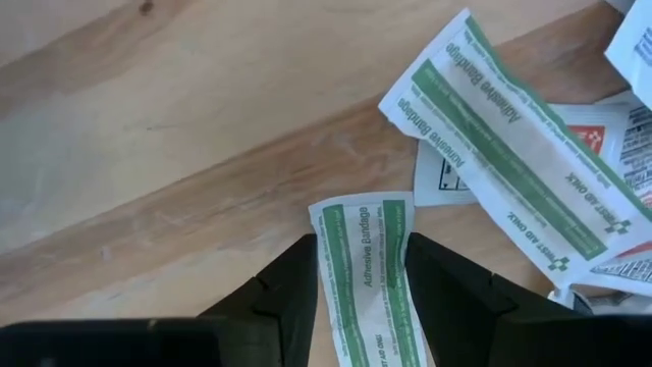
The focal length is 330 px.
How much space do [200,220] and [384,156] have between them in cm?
5.9

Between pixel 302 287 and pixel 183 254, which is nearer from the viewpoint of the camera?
pixel 302 287

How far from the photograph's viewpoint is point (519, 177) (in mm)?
90

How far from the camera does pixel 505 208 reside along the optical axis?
0.303 ft

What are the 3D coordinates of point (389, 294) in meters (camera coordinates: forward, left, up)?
(0.108, -0.020, -0.035)

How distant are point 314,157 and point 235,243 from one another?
3.8 cm

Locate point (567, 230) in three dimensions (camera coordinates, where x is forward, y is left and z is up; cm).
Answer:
(9.5, -7.0, -1.3)

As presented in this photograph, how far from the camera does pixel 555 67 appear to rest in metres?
0.083

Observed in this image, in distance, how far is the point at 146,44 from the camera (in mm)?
81

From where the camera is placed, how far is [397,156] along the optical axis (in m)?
0.093

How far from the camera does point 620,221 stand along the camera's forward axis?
9.5 centimetres

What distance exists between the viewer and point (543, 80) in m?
0.084

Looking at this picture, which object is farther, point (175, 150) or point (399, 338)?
point (399, 338)

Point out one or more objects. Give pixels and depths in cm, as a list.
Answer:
- green bandage strip [369,274]: 10.6 cm

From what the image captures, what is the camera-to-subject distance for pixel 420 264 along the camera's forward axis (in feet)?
0.301

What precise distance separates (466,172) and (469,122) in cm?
1.4

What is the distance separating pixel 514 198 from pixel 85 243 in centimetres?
13.2
